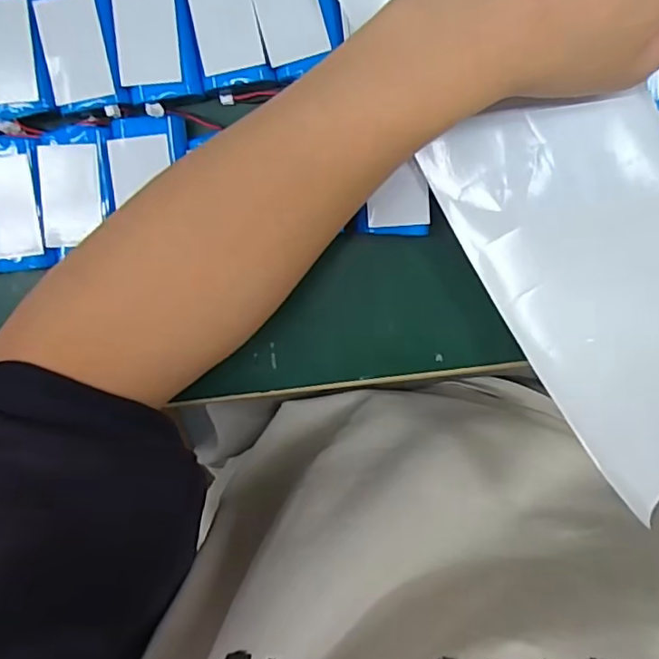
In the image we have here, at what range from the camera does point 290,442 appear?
0.41 m

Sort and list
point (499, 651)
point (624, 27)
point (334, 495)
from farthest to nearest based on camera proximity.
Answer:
1. point (334, 495)
2. point (499, 651)
3. point (624, 27)

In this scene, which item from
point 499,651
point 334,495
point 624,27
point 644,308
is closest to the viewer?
point 624,27

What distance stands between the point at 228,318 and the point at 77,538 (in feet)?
0.33

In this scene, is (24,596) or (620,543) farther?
(620,543)

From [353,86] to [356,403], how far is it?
0.25 meters

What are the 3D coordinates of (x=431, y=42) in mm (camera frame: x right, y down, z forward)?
(38, -108, 205)

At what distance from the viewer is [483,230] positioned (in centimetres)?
27.1

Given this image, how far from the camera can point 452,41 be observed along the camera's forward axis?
0.20 metres

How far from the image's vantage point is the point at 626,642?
0.22 m

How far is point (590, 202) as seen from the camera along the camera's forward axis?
0.884 ft

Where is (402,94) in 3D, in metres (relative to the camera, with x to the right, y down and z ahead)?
(0.028, -0.089, 0.210)

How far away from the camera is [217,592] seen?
0.982ft

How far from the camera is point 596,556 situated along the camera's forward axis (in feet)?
1.02

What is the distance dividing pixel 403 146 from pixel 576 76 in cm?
7.4

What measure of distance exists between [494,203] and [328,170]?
95 mm

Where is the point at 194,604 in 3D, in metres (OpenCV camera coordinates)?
(-0.062, 0.125, 0.282)

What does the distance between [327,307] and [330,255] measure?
0.095ft

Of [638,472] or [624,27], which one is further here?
[638,472]

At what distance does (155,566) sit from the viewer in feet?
0.85

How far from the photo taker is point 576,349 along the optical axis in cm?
28.3

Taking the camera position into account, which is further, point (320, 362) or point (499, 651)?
point (320, 362)

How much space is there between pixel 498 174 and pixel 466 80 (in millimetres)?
66
